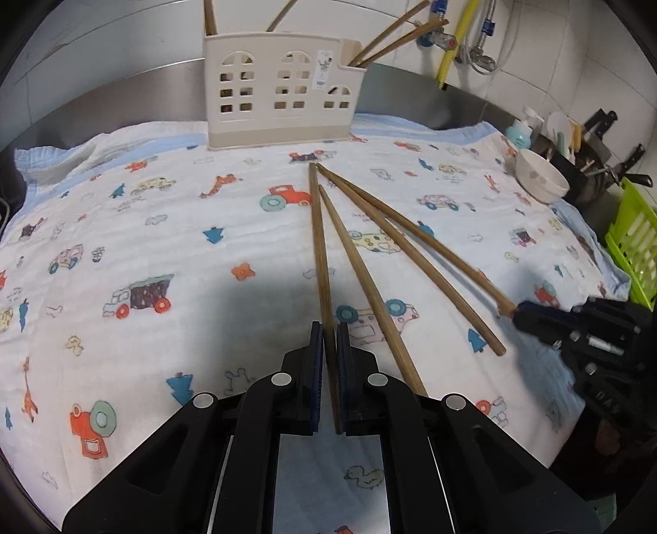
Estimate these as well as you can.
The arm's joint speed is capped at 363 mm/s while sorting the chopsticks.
How far back is the white bowl near <540, 181> relative to the cream utensil holder near <283, 90>, as seen by the camera? Answer: about 3.3 in
If you stretched a string from the white bowl near <540, 181> straight to the cream utensil holder near <283, 90>, how long would it be? Answer: about 17.0 in
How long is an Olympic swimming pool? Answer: An Olympic swimming pool is 50 metres long.
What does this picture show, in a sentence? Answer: A black gripper is positioned at some wooden chopsticks lying on a patterned cloth, with a cream basket holding more sticks behind them.
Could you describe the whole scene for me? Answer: Several wooden chopsticks lie on a white cloth printed with colourful vehicles, trees and animals, with the black jaws of a gripper reaching in from the bottom. A cream basket with more sticks in it stands at the back against a white tiled wall. On the right are a white bowl, a bright green basket, some black-handled items and part of another black gripper.
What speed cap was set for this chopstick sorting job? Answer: 363 mm/s
